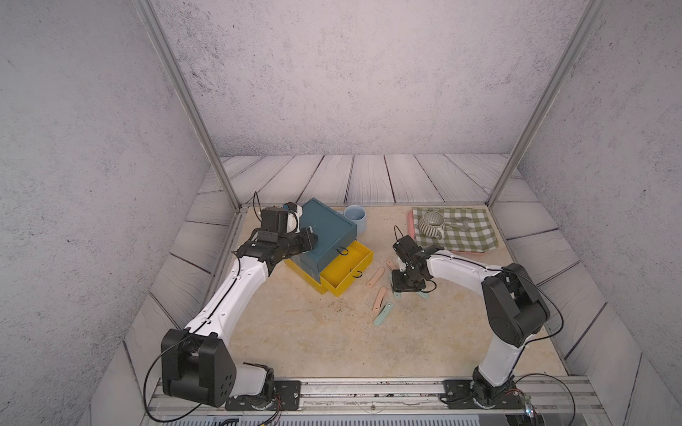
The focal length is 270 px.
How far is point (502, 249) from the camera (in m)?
1.08
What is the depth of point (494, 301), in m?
0.48
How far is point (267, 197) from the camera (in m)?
1.25
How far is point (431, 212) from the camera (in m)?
1.11
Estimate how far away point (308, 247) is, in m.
0.72
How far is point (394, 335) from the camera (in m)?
0.86
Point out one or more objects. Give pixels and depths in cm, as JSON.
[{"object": "pink fruit knife", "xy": [381, 293], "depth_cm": 94.1}, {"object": "yellow middle drawer", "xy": [348, 270], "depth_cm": 85.0}, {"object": "teal and yellow drawer cabinet", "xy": [337, 257], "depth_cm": 87.4}, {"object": "striped ceramic cup", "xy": [432, 223], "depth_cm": 114.2}, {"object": "mint fruit knife", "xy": [390, 305], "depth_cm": 91.5}, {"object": "aluminium front rail", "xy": [427, 398], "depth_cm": 74.8}]
